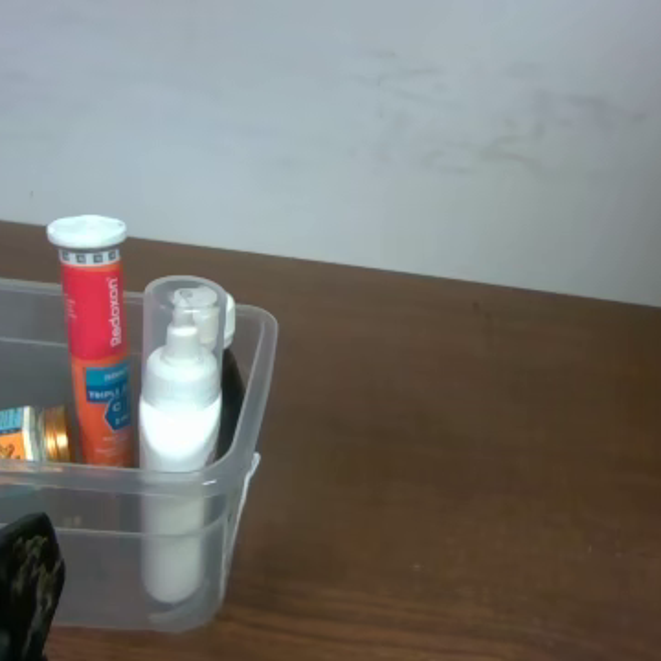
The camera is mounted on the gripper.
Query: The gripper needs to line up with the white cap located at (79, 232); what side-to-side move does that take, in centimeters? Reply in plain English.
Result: To line the gripper up with the white cap located at (79, 232), it needs to move 12.1cm to the left.
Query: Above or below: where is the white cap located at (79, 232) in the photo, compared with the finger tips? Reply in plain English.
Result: In the photo, the white cap located at (79, 232) is above the finger tips.
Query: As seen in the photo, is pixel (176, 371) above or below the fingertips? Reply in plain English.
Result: Pixel (176, 371) appears above the fingertips in the photo.
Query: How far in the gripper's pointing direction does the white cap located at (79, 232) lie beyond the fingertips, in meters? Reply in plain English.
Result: Counting only the direction the gripper points, the white cap located at (79, 232) is ahead of the jaw tips by 0.189m.
